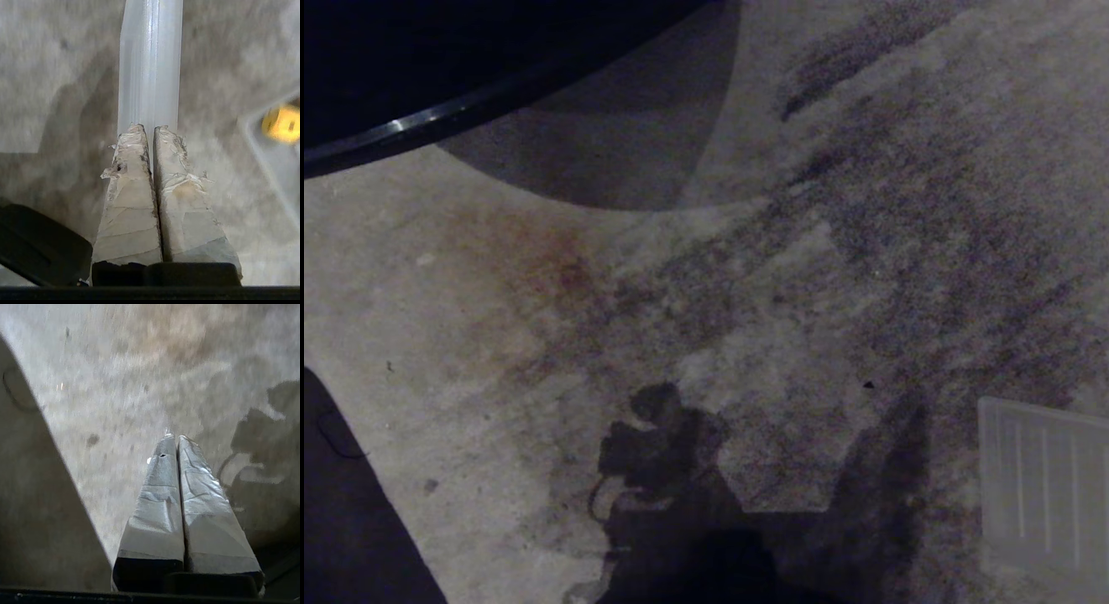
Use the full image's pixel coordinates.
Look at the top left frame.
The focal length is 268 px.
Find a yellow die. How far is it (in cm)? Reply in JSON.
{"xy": [284, 123], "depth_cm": 41.4}
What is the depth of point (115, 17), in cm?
43.9
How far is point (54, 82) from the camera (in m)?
0.471
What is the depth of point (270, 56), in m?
0.437
